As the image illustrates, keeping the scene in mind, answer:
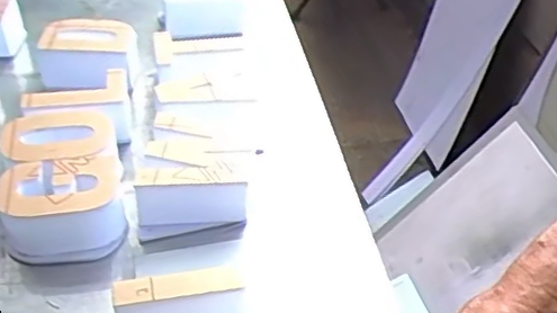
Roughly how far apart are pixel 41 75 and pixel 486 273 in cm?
91.2

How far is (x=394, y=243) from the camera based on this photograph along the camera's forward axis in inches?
56.85

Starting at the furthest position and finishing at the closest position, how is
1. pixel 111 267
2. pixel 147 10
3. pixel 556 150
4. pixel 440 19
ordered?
1. pixel 440 19
2. pixel 556 150
3. pixel 147 10
4. pixel 111 267

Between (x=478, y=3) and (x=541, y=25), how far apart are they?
13.9cm

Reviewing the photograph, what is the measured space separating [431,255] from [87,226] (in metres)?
0.991

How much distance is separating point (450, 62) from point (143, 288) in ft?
4.059

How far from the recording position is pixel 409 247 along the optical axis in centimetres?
141.6

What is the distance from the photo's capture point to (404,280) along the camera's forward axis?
1.369 m

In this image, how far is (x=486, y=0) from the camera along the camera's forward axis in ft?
4.755

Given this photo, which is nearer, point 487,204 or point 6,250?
point 6,250

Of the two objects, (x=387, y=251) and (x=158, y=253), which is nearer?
(x=158, y=253)

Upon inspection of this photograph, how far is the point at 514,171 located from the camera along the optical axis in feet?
4.394

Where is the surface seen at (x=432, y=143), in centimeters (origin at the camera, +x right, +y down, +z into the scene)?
(35.2, -3.0, 160.1)

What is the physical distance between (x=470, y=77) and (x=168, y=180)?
1144 mm

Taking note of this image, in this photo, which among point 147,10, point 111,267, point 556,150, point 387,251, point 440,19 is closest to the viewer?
point 111,267

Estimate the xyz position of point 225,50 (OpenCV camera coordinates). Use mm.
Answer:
(-48, -97, 641)

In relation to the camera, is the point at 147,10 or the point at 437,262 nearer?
the point at 147,10

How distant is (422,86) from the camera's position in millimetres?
1642

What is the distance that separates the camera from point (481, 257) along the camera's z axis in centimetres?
129.9

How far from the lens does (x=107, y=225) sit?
1.688 ft

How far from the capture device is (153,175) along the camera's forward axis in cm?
51.0

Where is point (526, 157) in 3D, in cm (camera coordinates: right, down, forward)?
(47.1, 0.1, 132.8)

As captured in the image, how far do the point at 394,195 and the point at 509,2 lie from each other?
47.1 cm
